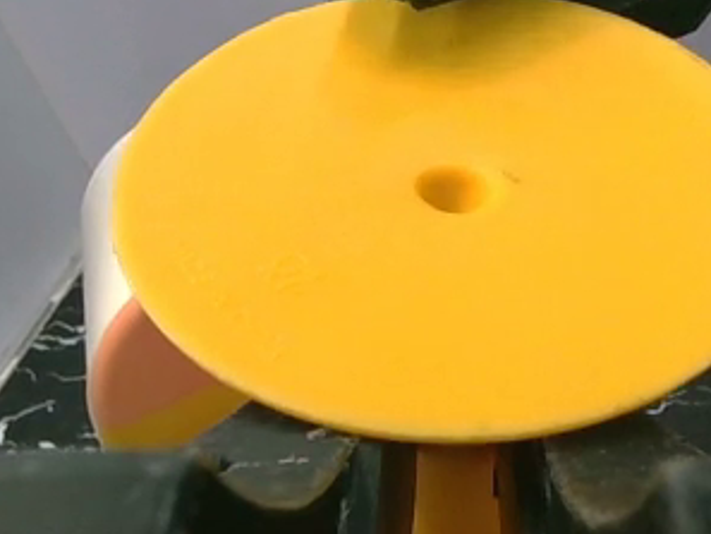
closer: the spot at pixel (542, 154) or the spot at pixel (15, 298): the spot at pixel (542, 154)
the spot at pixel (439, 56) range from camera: 12.2 cm
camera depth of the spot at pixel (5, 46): 88.4 cm
